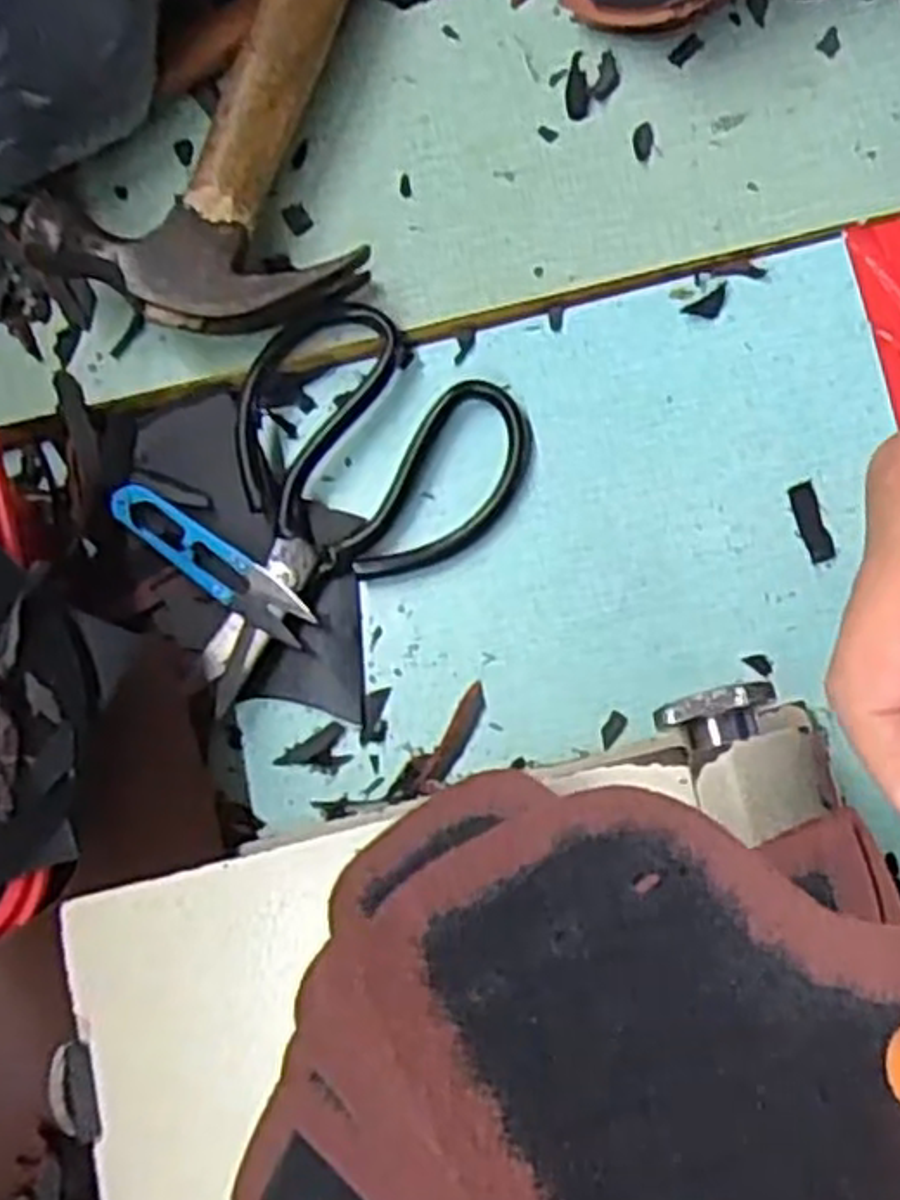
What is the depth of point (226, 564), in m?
0.443
